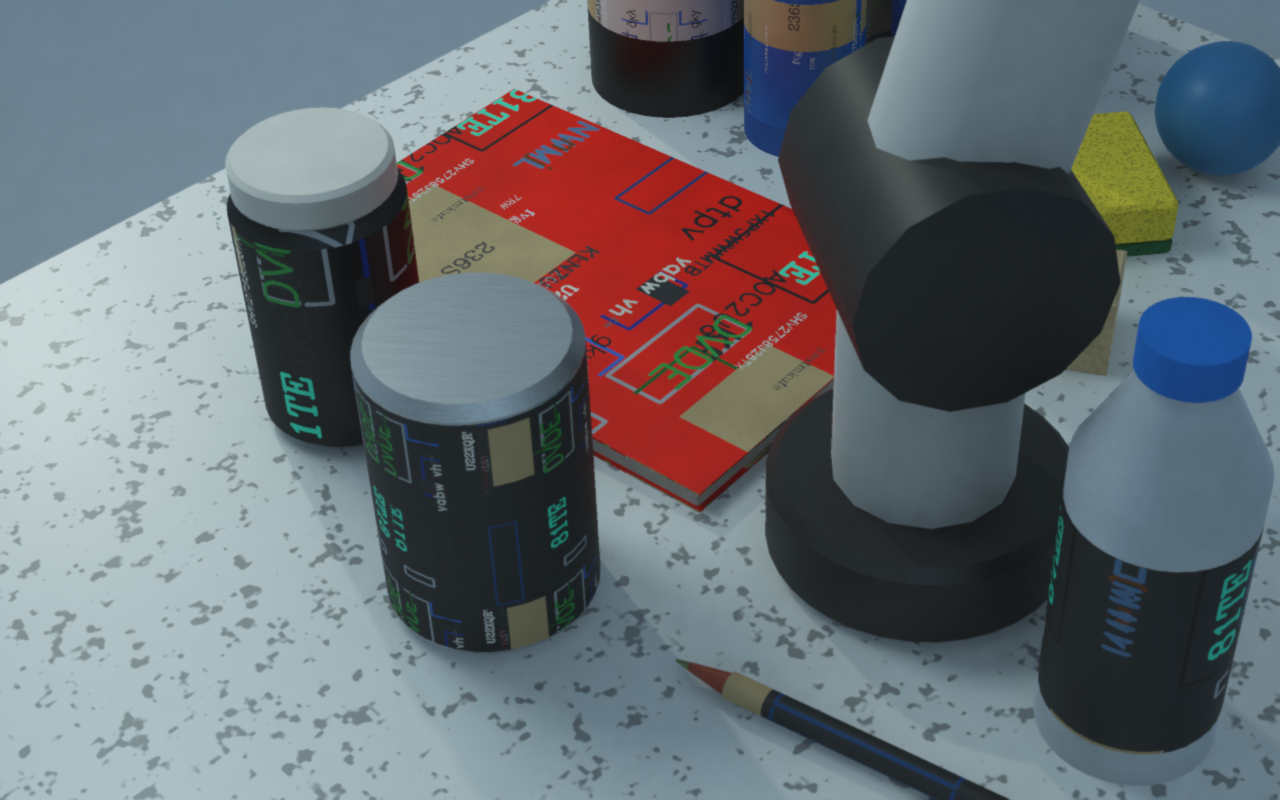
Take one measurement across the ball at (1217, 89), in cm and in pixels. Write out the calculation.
True span ~ 5.5 cm
Endpoints: (1217, 42), (1217, 174)
Span in pixels = 174 - 42 = 132 px
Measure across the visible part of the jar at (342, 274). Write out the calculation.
True span ~ 6.3 cm
Endpoints: (243, 294), (416, 260)
Span in pixels = sqrt((416 - 243)**2 + (294 - 260)**2) = 176 px
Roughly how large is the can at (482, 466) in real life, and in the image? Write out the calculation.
True span ~ 12.6 cm
Endpoints: (458, 274), (505, 651)
Span in pixels = sqrt((505 - 458)**2 + (651 - 274)**2) = 380 px
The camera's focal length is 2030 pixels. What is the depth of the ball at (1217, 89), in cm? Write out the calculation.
Distance from the camera = focal length * true span / span in pixels = 2030 * 5.5 / 132 = 84.6 cm
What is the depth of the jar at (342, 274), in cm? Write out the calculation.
Distance from the camera = focal length * true span / span in pixels = 2030 * 6.3 / 176 = 72.7 cm
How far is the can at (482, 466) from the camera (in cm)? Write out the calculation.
Distance from the camera = focal length * true span / span in pixels = 2030 * 12.6 / 380 = 67.3 cm
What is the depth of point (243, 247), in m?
0.710
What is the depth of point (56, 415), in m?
0.784
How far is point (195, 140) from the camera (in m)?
2.672
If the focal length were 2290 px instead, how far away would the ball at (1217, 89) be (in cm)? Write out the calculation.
Distance from the camera = focal length * true span / span in pixels = 2290 * 5.5 / 132 = 95.4 cm
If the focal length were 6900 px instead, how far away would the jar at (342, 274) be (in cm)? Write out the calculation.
Distance from the camera = focal length * true span / span in pixels = 6900 * 6.3 / 176 = 247.0 cm
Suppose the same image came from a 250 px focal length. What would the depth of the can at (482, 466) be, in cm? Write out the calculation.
Distance from the camera = focal length * true span / span in pixels = 250 * 12.6 / 380 = 8.3 cm
